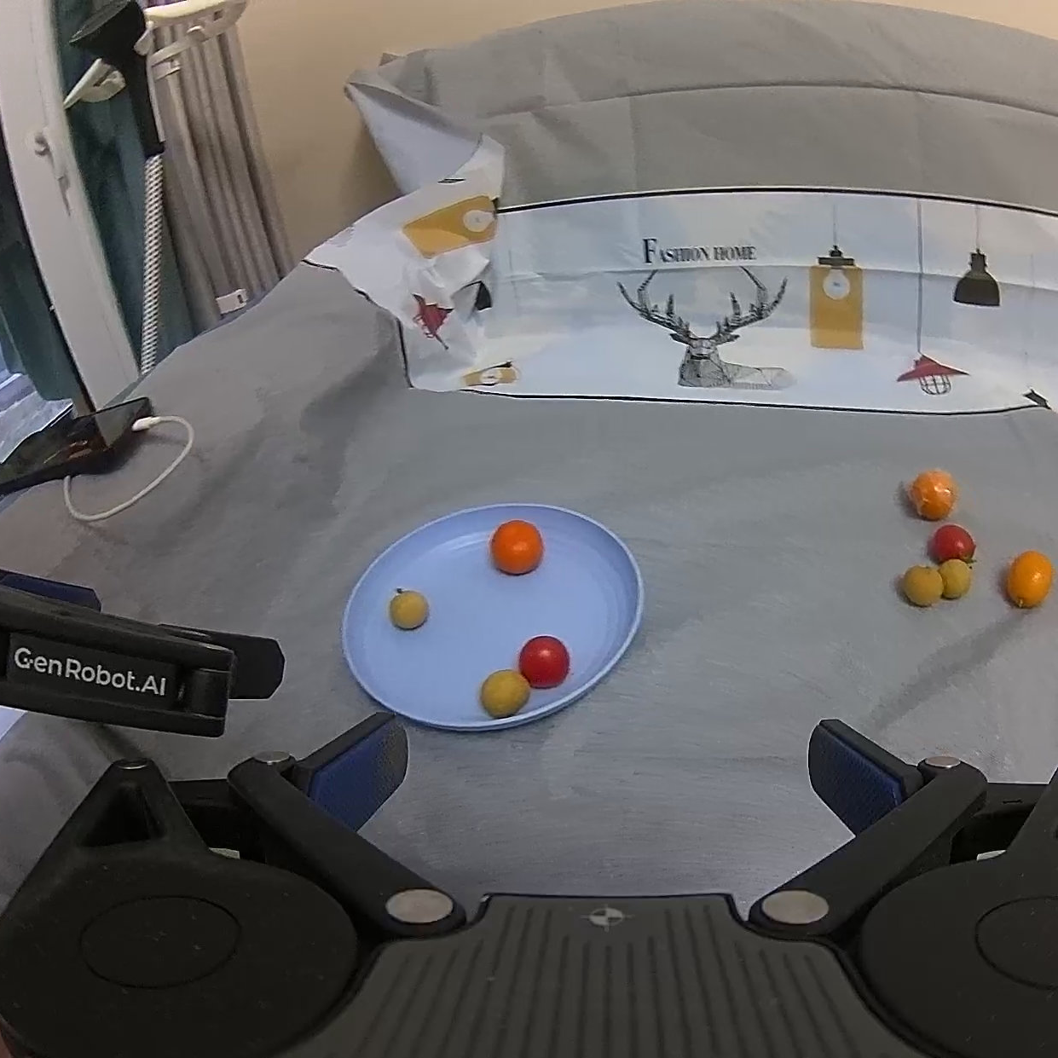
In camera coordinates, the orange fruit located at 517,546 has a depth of 44.0 cm.
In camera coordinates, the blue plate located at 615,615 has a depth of 40.5 cm.
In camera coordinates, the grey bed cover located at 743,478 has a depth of 51.5 cm.
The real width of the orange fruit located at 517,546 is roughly 3.8 cm.
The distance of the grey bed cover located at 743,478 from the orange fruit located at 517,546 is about 19.8 cm.
